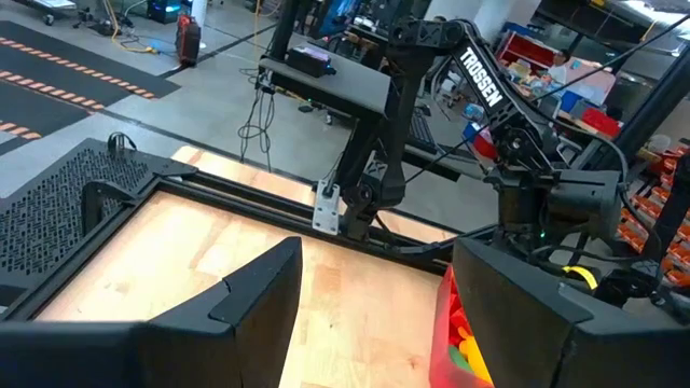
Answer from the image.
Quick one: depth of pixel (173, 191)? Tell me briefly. The scene depth at pixel (173, 191) is 61.4 cm.
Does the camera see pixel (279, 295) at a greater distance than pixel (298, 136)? Nope
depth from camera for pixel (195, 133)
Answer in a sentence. In this image, the depth of pixel (195, 133) is roughly 252.3 cm.
